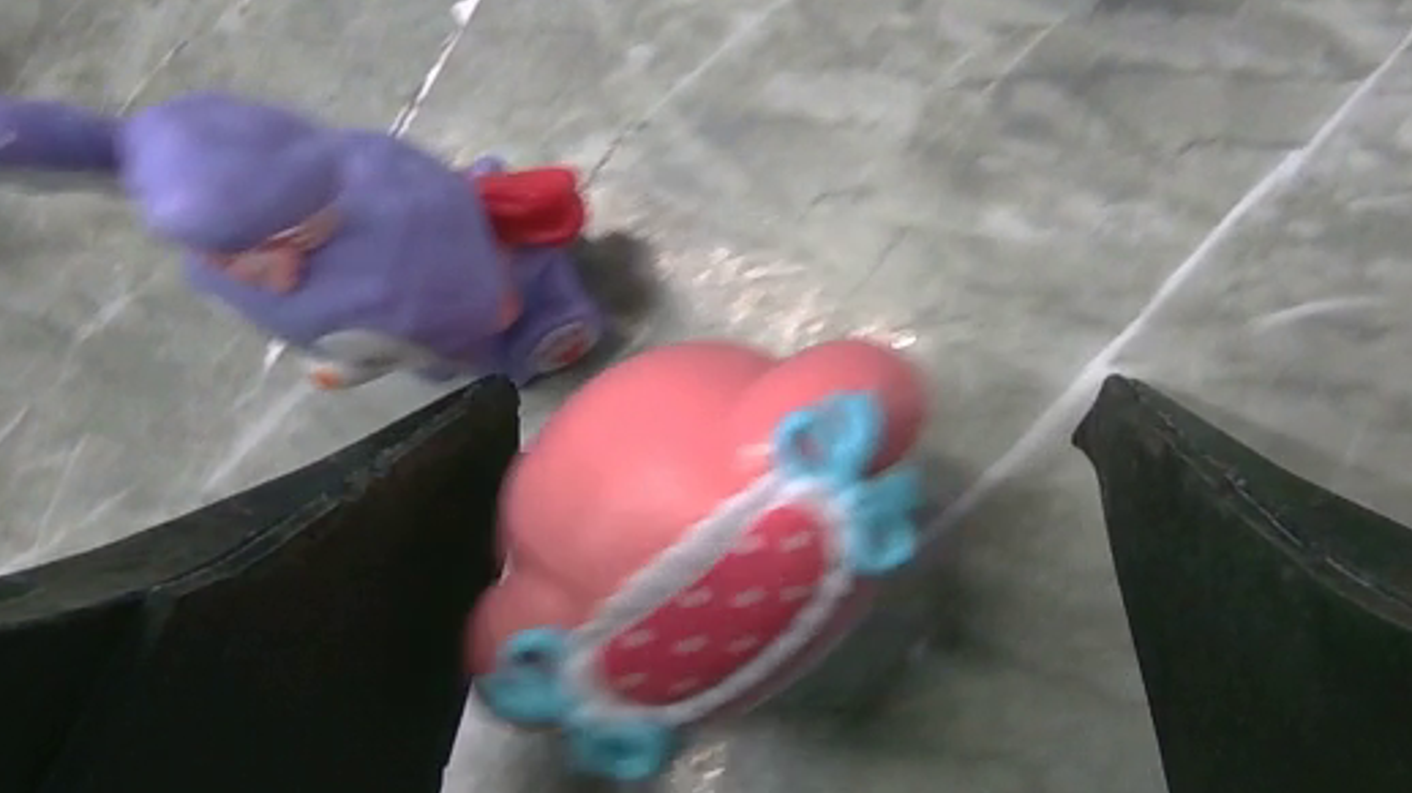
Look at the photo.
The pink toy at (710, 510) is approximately 4 cm in width.
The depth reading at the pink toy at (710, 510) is 10 cm.
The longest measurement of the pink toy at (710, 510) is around 5 cm.
